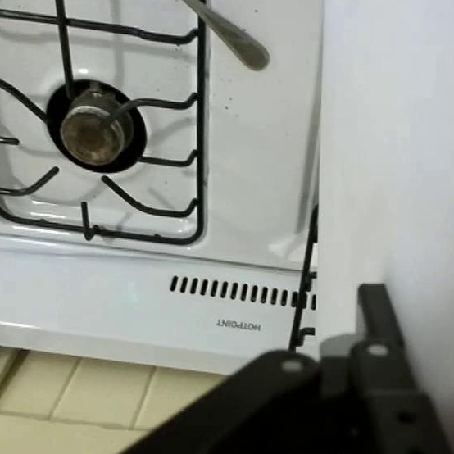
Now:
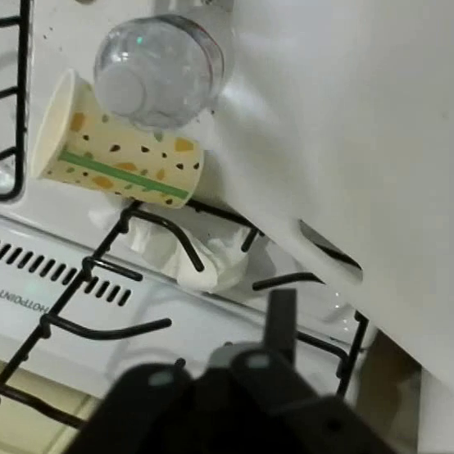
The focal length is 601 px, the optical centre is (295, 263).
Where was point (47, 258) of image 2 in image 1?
[241, 284]
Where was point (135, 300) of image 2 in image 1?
[322, 303]
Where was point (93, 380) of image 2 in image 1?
hidden
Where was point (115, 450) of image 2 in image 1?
on the gripper
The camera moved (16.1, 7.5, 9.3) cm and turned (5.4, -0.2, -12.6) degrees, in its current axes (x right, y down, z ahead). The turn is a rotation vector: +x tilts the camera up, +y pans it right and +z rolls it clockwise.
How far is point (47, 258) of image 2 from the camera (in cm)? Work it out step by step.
Same point in image 1: (241, 284)
Lens distortion: small
With the camera's turn undone = (241, 284) rotated by (-5.4, 0.2, 12.6) degrees = (233, 328)
Disparity in x = 233 - 47 = 186 px
Pixels from centre = 233 - 295 = -62 px
Depth = (focal length × move right - pixels from centre × move ahead) / disparity = (601 × 16.1 - (-62) × 9.3) / 186 = (9676.1 - (-576.6)) / 186 = 10252.7 / 186 = 55.1 cm
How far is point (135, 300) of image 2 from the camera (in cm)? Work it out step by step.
Same point in image 1: (322, 303)
Lens distortion: small
With the camera's turn undone = (322, 303) rotated by (-5.4, 0.2, 12.6) degrees = (309, 365)
Disparity in x = 309 - 135 = 174 px
Pixels from centre = 309 - 295 = 14 px
Depth = (focal length × move right - pixels from centre × move ahead) / disparity = (601 × 16.1 - 14 × 9.3) / 174 = (9676.1 - 130.2) / 174 = 9545.9 / 174 = 54.9 cm
